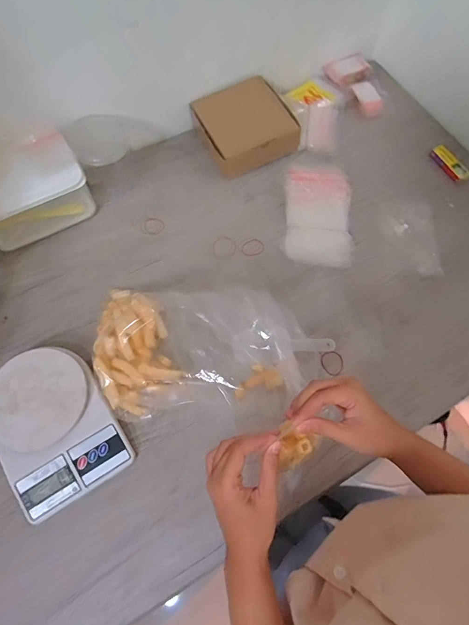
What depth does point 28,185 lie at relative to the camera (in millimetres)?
562

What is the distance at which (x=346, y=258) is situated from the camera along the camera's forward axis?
61.6 centimetres

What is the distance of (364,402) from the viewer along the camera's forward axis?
1.136 ft

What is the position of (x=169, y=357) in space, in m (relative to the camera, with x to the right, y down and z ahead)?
(-0.099, 0.069, 0.540)

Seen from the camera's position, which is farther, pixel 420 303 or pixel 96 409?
pixel 420 303

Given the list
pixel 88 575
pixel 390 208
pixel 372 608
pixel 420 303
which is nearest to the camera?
pixel 372 608

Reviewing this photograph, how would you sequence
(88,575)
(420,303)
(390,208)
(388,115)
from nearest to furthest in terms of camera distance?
(88,575) → (420,303) → (390,208) → (388,115)

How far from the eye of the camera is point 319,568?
0.33 metres

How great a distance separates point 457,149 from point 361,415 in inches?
27.45

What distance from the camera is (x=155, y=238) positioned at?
641 millimetres

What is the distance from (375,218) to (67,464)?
2.088ft

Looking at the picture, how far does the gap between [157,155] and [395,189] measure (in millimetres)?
448

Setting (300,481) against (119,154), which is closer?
(300,481)

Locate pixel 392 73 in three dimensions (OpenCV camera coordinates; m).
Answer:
(0.340, -0.514, 0.773)

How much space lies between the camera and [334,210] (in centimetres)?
64.2

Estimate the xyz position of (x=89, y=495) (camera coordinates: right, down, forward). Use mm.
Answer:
(-196, 248, 477)

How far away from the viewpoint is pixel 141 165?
0.66 metres

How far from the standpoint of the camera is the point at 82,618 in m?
0.43

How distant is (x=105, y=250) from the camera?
0.63m

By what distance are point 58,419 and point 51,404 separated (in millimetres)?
23

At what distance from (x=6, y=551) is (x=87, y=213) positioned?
1.691 ft

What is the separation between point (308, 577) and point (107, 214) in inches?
23.72

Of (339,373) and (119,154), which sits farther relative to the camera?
(119,154)
